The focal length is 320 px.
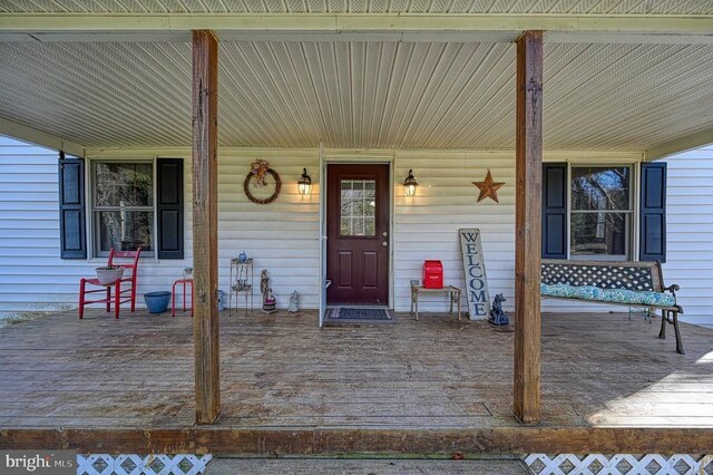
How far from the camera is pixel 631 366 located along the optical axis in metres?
2.83

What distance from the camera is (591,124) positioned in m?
3.80

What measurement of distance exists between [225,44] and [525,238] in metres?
2.39

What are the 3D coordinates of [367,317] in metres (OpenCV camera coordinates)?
(0.14, 1.07, 4.32)

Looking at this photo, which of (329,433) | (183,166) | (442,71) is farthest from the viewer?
(183,166)

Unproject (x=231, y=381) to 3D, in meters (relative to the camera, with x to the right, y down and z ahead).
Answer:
(-0.97, 1.11, 2.49)

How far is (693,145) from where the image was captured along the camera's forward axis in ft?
13.6

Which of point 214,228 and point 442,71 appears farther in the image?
point 442,71

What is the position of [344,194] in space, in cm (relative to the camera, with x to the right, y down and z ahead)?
(-18, -66, 496)

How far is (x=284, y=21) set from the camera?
194 cm

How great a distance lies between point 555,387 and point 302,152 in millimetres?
4100

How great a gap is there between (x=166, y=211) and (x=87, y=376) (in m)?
2.72

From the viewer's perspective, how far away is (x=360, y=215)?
494cm

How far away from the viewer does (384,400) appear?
2.22 metres

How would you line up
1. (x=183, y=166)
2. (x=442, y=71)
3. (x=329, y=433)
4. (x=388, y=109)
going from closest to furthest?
(x=329, y=433)
(x=442, y=71)
(x=388, y=109)
(x=183, y=166)

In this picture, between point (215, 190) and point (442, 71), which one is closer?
point (215, 190)

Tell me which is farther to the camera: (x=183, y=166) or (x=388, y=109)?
(x=183, y=166)

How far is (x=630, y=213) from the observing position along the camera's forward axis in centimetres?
484

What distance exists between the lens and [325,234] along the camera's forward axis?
440 centimetres

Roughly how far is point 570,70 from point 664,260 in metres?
3.96

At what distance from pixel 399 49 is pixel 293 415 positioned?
8.49 ft

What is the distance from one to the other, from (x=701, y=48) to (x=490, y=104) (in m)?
1.46

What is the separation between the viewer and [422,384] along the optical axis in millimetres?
2465
